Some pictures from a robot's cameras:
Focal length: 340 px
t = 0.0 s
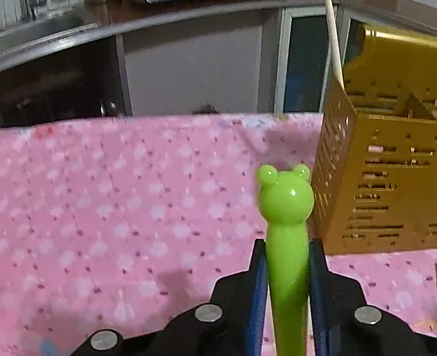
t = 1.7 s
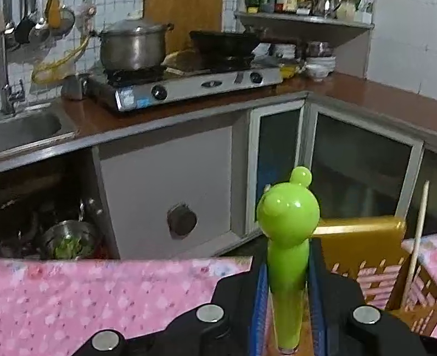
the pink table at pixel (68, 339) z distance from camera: 0.353 metres.
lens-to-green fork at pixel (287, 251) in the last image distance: 0.097 metres.
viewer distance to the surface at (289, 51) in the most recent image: 1.795 metres.
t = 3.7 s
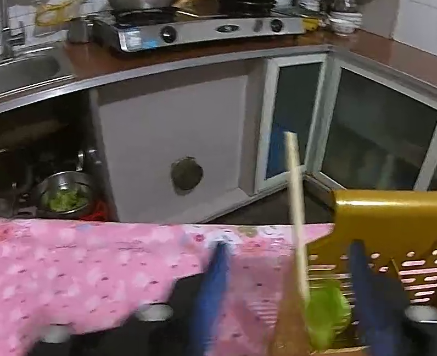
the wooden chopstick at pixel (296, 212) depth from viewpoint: 0.200 metres.
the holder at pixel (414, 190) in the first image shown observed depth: 0.216 metres.
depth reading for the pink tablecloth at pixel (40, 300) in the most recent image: 0.300 metres.
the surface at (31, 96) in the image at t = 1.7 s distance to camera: 1.222 metres.
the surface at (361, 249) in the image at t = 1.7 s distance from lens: 0.299 metres.
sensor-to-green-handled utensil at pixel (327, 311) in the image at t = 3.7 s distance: 0.160 metres.
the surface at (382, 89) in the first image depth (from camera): 0.245 metres.
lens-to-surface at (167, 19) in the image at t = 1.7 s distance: 1.465 metres.
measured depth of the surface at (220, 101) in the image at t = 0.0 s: 1.269 metres.
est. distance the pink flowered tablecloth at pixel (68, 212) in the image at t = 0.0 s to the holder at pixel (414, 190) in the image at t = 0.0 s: 0.301 metres.
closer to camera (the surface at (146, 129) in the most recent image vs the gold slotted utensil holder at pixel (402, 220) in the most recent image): The gold slotted utensil holder at pixel (402, 220) in the most recent image.
